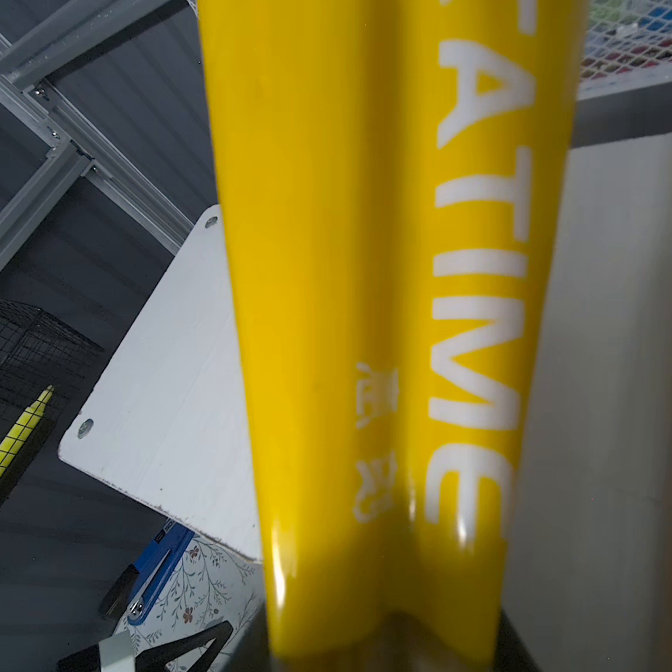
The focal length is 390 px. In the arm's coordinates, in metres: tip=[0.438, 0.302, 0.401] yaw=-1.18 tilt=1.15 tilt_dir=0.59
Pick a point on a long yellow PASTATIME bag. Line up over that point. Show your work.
Long yellow PASTATIME bag: at (392, 113)
Where the gripper would land: (428, 585)
Error right in the image ≈ 0.035 m, ignoring height (the point only appears left of the landing spot because of the viewpoint)
Error up in the image ≈ 0.041 m
Image right, in the arm's axes = (cos(yaw), sin(yaw)) = (cos(-1.18), sin(-1.18)) = (0.381, -0.925)
Image up, in the arm's axes = (-sin(yaw), cos(yaw)) = (0.925, 0.381)
Move = error right × image right + error up × image up = 0.035 × (0.381, -0.925) + 0.041 × (0.925, 0.381) = (0.051, -0.017) m
Goal = tip + move = (0.438, 0.302) + (0.051, -0.017) = (0.489, 0.285) m
Length of the move = √(0.051² + (-0.017)²) = 0.054 m
Lined up to begin with (within 0.02 m)? 0.054 ≥ 0.02, so no
